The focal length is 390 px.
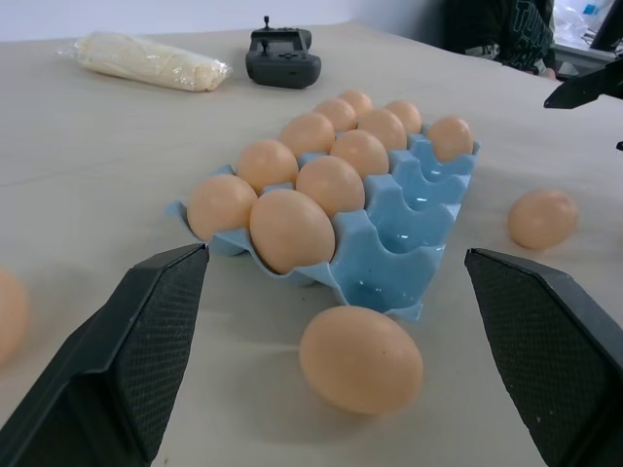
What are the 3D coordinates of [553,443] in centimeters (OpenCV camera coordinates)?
(4.3, 3.7, 6.7)

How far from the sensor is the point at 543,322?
70 millimetres

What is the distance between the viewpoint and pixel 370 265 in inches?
8.00

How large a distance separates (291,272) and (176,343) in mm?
105

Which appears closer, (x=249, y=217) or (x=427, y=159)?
(x=249, y=217)

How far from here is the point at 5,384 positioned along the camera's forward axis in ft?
0.480

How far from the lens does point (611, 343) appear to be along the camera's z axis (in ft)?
0.193

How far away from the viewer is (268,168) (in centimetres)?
22.9

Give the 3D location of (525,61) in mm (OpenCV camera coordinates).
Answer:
(614, -496, 1081)

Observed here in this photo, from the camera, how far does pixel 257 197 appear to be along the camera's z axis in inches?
8.56

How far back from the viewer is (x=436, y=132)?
32.1 cm

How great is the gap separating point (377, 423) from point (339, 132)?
20.6cm

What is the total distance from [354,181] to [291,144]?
6.7cm

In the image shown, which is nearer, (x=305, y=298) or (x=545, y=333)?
(x=545, y=333)

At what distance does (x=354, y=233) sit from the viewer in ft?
0.645

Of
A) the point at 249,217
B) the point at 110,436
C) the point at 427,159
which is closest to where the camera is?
the point at 110,436

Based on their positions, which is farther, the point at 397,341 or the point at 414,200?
the point at 414,200

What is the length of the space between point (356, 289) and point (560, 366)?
0.137m

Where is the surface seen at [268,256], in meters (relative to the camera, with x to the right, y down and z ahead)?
(-0.021, 0.011, 0.193)

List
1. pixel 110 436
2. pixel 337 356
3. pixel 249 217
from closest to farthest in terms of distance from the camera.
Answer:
pixel 110 436 → pixel 337 356 → pixel 249 217

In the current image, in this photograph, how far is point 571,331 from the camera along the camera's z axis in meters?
0.063

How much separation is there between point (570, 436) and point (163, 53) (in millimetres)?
498

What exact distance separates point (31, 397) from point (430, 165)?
29.9 cm
